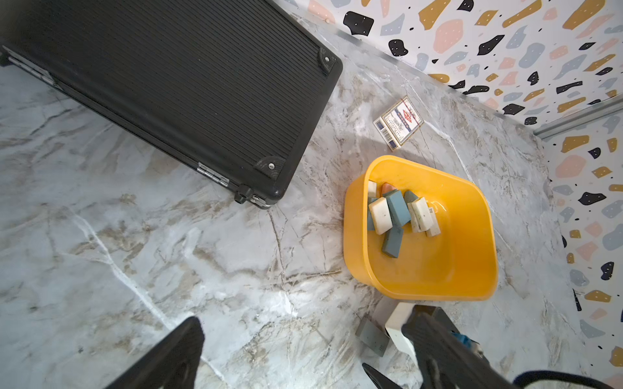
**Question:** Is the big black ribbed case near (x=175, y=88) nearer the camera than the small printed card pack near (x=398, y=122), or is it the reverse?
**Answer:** the big black ribbed case

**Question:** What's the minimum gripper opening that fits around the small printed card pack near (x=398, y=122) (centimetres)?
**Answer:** 5.7 centimetres

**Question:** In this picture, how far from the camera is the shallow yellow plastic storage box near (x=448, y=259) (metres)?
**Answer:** 0.370 metres

